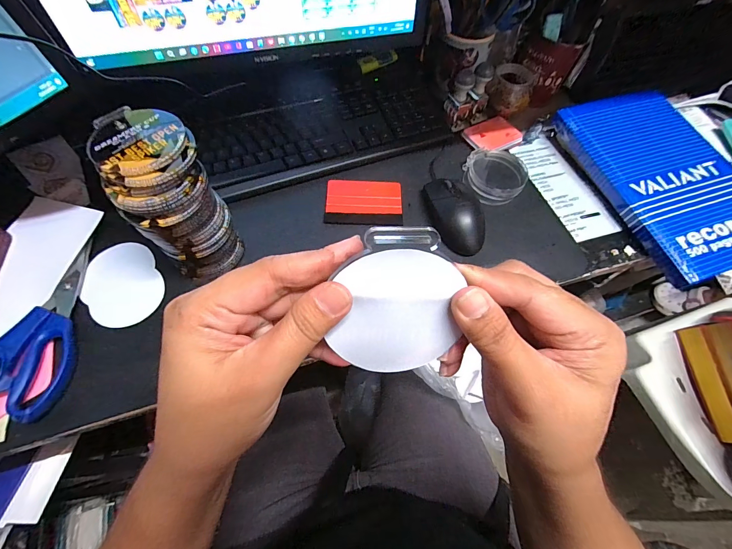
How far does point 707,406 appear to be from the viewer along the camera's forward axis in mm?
612

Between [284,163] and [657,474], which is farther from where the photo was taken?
[657,474]

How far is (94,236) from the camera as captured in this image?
0.38m

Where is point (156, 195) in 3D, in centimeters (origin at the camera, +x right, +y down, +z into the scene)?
(-17.6, -6.6, 27.5)

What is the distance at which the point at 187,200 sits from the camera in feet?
0.94

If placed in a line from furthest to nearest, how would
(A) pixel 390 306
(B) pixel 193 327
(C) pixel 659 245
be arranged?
(C) pixel 659 245
(A) pixel 390 306
(B) pixel 193 327

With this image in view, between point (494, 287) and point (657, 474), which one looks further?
point (657, 474)

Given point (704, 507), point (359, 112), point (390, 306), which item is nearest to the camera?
point (390, 306)

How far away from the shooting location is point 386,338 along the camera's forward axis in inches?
6.63

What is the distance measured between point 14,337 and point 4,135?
211 millimetres

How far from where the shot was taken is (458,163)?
18.73 inches

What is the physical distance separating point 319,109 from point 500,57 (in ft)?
1.03

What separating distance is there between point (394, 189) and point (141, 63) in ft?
1.13

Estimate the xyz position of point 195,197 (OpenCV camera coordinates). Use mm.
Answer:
(-152, -68, 290)

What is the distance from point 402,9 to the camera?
17.37 inches

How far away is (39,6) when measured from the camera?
1.097ft

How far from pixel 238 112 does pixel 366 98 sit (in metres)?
0.19

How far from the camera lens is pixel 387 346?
0.17m

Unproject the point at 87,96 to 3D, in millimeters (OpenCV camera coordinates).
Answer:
(-332, -212, 390)

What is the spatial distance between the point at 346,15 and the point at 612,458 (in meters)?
1.22

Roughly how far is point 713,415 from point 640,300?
0.53 metres

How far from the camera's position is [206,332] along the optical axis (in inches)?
5.46
